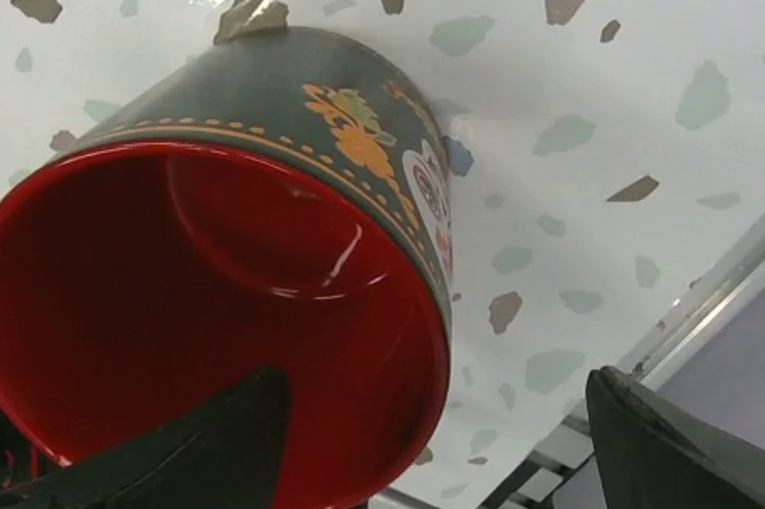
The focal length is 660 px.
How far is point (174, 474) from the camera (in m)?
0.087
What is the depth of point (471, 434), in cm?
30.5
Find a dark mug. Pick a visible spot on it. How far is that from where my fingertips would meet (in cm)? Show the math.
Where the fingertips would meet: pixel (434, 380), depth ≈ 14.9 cm
Dark mug: pixel (249, 222), depth ≈ 24.1 cm
Ahead = object depth - fingertip depth = 24.1 - 14.9 = 9.2 cm
Right of the fingertips ≈ -6.8 cm
Down from the fingertips ≈ -4.6 cm
Distance = sqrt(ahead^2 + right^2 + down^2) = sqrt(9.2^2 + (-6.8)^2 + (-4.6)^2) = 12.3 cm
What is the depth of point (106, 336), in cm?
17.8
